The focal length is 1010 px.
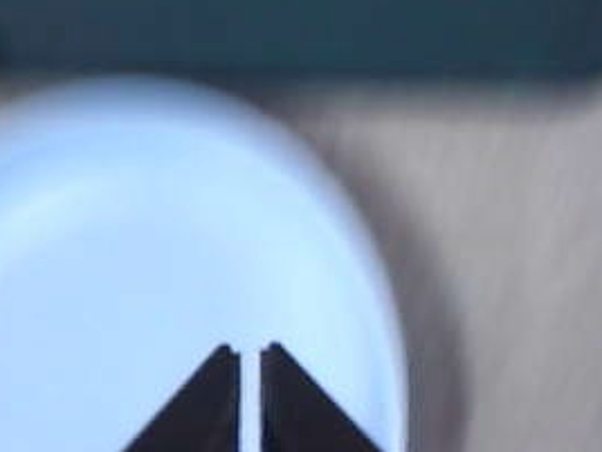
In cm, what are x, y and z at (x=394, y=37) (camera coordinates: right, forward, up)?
(2.8, 30.1, 5.6)

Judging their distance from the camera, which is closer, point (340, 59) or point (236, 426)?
point (236, 426)

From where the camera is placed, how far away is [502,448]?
25.8 centimetres

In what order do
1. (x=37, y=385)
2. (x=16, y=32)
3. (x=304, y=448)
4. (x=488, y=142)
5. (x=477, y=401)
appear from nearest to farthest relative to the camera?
(x=304, y=448) → (x=477, y=401) → (x=488, y=142) → (x=37, y=385) → (x=16, y=32)

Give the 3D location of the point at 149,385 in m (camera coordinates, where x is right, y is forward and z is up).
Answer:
(-0.044, 0.300, -0.046)

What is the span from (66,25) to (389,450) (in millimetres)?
188

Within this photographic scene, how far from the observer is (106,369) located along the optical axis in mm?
307

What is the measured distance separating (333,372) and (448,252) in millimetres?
45

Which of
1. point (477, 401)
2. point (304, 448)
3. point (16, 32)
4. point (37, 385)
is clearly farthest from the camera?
point (16, 32)

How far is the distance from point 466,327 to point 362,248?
0.121 ft

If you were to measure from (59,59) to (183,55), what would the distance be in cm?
5.1

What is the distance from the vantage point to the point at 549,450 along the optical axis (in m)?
0.255

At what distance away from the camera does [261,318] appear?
29.4 cm

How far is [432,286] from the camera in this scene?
27.8cm

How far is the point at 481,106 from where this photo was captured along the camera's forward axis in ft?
0.950

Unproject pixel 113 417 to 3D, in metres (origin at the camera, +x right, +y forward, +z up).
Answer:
(-0.055, 0.301, -0.056)

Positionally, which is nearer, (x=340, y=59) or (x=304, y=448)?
(x=304, y=448)

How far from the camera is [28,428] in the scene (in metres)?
0.311

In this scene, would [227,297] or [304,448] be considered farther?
[227,297]

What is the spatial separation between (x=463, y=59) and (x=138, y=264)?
0.117 m

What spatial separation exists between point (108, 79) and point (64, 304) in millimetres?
77

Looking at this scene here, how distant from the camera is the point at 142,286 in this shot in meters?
0.312

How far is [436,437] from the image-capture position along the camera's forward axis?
265 mm
